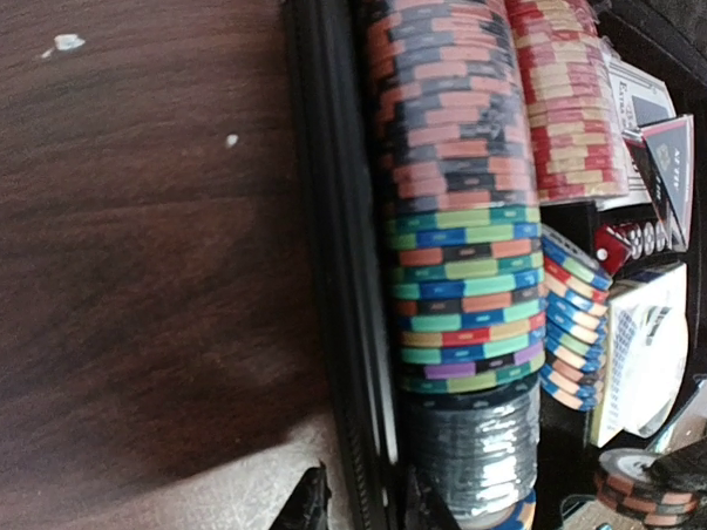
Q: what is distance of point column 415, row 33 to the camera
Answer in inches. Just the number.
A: 2.8
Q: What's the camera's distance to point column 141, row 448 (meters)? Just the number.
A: 0.087
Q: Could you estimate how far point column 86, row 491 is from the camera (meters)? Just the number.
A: 0.080
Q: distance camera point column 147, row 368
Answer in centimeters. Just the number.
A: 8.8
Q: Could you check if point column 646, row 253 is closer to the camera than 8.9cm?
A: nope
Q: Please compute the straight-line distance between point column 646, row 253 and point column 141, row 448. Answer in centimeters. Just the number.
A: 21.0
